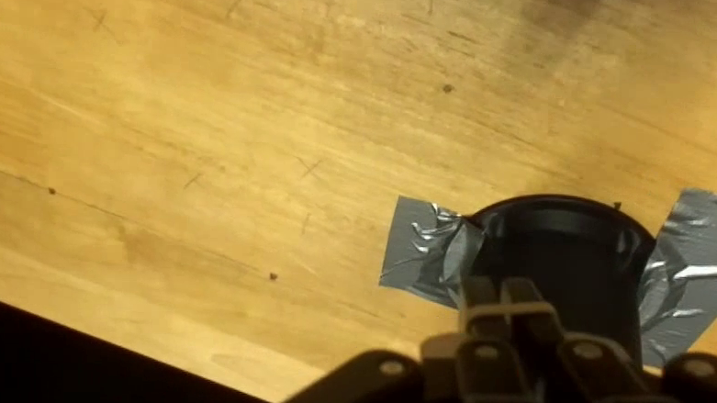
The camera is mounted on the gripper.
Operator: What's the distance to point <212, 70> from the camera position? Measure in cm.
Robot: About 30.1 centimeters
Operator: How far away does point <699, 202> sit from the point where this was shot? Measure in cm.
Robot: About 28.7 centimeters
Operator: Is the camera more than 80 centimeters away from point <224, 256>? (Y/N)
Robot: N
